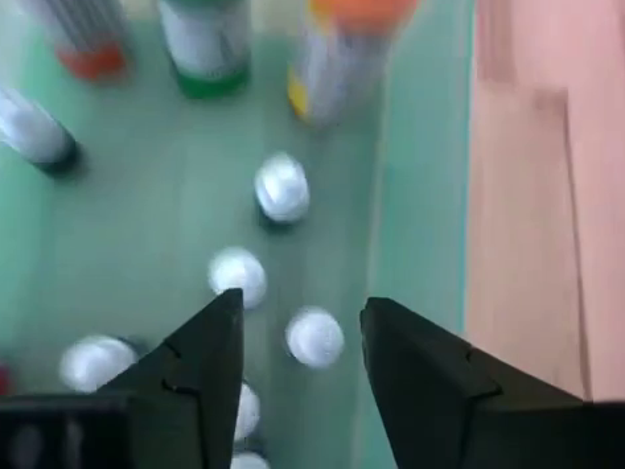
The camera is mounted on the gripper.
Pick whichever of the small bottle at <29, 130> and the orange bottle at <354, 20> is closer to the fingertips.

The orange bottle — that one's closer.

